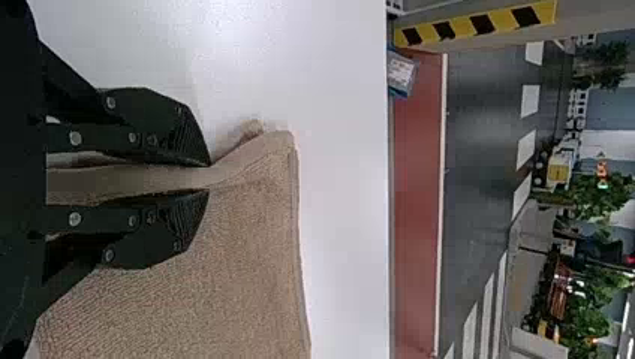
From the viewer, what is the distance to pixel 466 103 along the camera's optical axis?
3229 millimetres

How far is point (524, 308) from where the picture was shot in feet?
27.227

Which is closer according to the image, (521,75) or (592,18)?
(592,18)

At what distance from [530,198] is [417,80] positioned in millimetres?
6705

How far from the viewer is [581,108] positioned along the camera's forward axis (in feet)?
39.400

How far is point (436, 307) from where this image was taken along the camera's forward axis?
3.158m

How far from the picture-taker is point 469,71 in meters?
3.203

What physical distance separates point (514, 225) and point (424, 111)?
4792 mm

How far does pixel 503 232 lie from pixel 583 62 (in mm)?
9939

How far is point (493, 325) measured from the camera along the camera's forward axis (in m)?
5.468

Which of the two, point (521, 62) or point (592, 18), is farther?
point (521, 62)

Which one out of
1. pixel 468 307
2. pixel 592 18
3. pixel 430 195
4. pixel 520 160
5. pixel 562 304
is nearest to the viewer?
pixel 592 18

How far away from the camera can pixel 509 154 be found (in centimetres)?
525.0

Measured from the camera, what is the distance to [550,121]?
8.752 meters

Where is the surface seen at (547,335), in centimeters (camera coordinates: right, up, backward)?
(549.6, -378.1, -767.9)

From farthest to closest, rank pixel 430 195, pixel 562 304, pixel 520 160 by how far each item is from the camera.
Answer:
pixel 562 304 > pixel 520 160 > pixel 430 195

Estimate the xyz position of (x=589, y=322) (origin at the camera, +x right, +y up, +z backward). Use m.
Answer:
(7.313, -3.891, -8.651)

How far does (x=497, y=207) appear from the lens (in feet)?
16.211

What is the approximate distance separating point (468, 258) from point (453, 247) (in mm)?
719

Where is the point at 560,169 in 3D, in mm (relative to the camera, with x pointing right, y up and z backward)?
(5421, 188, -7159)

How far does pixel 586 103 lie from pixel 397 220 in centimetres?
1406.3

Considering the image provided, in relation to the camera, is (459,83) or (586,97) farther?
(586,97)

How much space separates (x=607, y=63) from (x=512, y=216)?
9.327 m
